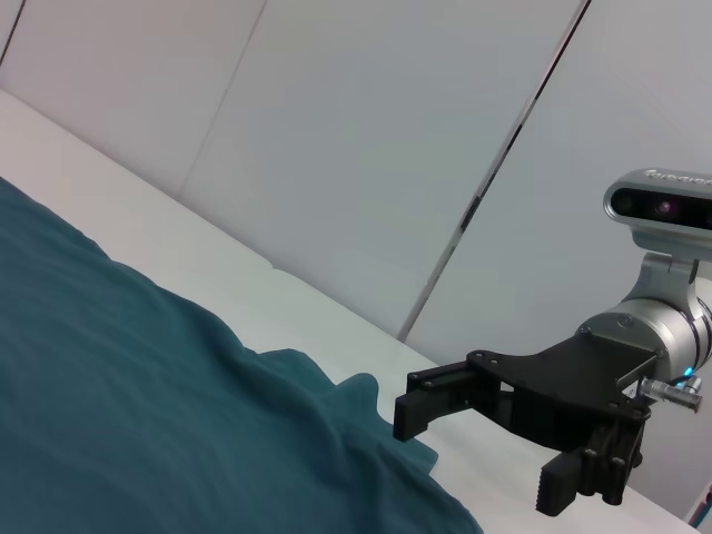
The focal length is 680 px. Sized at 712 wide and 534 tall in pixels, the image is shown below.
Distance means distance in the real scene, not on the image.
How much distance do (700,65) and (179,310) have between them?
56.9cm

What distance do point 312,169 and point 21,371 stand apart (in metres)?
0.537

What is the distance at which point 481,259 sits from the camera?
2.570 feet

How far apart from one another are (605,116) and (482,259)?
0.660 feet

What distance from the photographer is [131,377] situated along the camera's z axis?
16.45 inches

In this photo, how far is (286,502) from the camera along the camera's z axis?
1.245 feet

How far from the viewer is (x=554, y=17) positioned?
29.35 inches

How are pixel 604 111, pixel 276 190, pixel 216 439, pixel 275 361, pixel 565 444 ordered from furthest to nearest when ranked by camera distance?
pixel 276 190 > pixel 604 111 > pixel 275 361 > pixel 216 439 > pixel 565 444

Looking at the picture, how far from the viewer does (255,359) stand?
49.6cm

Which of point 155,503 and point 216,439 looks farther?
point 216,439

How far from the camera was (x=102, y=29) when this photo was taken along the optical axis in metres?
0.971

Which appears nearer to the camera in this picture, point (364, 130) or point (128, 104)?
point (364, 130)

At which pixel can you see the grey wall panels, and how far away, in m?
(367,146), 0.830 m

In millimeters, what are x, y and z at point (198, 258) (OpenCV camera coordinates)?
(-162, -14, 735)

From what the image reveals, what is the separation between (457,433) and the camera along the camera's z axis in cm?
61.6

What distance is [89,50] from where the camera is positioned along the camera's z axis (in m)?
0.980

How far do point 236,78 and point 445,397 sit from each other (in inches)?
26.35

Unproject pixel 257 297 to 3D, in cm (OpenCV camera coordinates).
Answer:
(-9.5, 2.7, 70.5)
